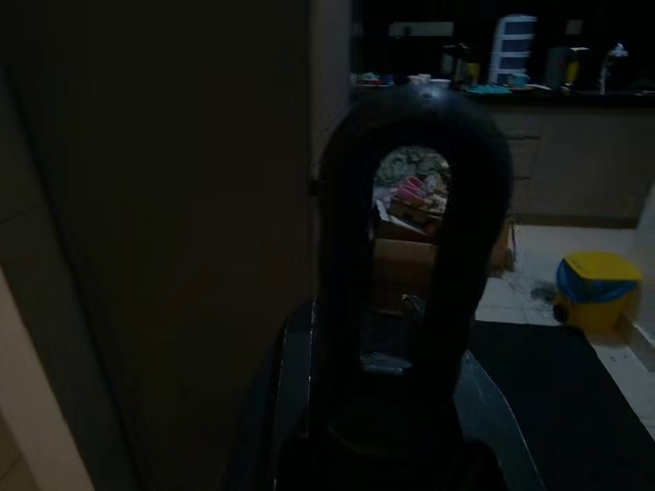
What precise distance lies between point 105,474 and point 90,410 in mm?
177

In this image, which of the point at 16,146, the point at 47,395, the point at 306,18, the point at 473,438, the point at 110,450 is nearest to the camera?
the point at 473,438

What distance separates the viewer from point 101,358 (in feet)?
2.847

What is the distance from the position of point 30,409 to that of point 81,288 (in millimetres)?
249

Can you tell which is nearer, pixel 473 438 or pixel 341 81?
pixel 473 438

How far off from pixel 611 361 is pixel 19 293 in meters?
1.737

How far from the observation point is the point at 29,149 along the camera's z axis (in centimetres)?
67.0

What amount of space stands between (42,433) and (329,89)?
856mm

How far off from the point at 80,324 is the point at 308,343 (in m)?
0.885

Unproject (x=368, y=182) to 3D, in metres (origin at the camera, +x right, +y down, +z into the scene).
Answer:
(0.006, -0.009, 0.061)

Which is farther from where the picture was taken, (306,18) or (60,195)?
(60,195)

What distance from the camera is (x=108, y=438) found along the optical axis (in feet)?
2.988

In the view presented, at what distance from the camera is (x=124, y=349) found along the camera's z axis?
85.3cm

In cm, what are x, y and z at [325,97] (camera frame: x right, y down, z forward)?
(-0.6, -20.9, 58.2)

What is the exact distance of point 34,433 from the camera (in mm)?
829

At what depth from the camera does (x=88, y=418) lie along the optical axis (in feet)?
2.768

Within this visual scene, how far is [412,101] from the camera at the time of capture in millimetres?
53

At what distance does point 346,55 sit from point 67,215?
55.1 cm

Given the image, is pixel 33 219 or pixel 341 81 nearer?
pixel 341 81

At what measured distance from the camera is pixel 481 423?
0.068 m

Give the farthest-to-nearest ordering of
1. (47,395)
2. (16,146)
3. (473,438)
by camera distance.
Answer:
(47,395)
(16,146)
(473,438)

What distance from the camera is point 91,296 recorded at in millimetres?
801

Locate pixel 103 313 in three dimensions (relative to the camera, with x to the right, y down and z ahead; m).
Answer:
(-0.446, 0.132, 0.816)
